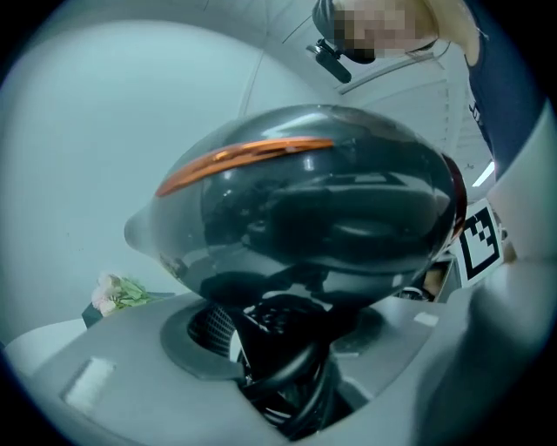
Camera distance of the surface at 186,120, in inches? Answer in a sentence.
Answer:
In camera coordinates, the surface at 186,120 has a depth of 12.4 in.
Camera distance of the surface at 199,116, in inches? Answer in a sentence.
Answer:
From the viewpoint of this photo, the surface at 199,116 is 13.2 in away.
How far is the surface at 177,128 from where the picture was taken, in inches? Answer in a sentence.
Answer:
From where the picture was taken, the surface at 177,128 is about 12.0 in away.
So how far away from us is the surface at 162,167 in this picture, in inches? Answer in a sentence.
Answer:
Along the camera's viewing axis, the surface at 162,167 is 11.7 in out.
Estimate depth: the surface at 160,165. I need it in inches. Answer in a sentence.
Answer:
The z-distance from the camera to the surface at 160,165 is 11.5 in.
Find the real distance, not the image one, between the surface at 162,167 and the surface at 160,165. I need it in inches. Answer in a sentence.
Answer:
The straight-line distance between the surface at 162,167 and the surface at 160,165 is 0.3 in.
